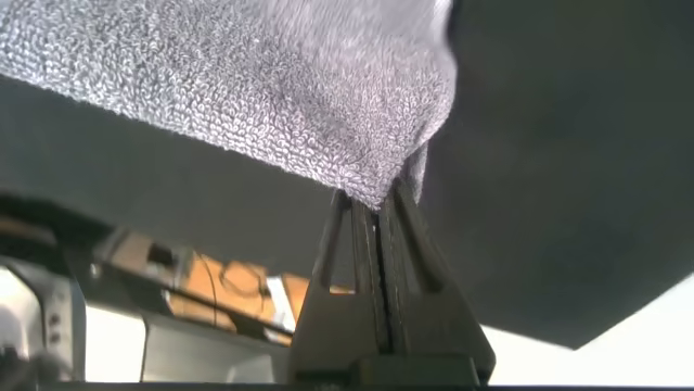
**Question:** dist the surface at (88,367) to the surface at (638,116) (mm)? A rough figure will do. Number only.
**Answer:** 493

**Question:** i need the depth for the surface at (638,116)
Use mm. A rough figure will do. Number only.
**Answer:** 191

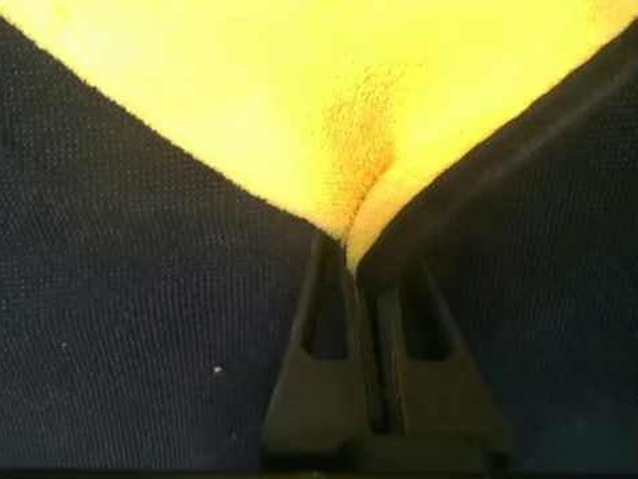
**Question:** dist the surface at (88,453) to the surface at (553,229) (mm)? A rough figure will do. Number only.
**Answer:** 155

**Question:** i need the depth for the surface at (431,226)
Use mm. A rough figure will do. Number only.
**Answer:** 110

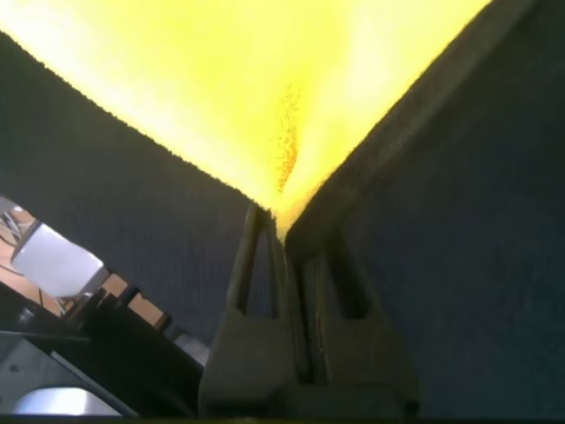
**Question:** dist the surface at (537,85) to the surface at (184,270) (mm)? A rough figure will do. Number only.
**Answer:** 198

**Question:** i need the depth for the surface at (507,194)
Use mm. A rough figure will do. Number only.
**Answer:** 194

